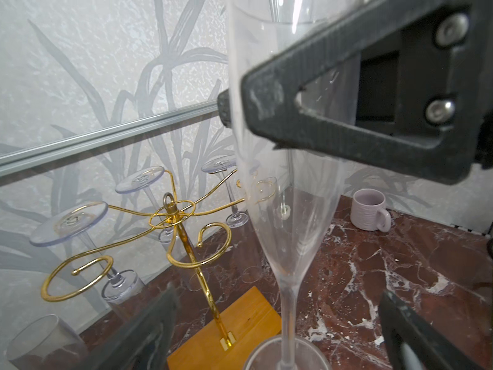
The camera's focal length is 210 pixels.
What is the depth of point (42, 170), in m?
0.43
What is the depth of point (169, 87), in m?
0.57
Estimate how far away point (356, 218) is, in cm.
64.4
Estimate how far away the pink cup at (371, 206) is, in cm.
63.5
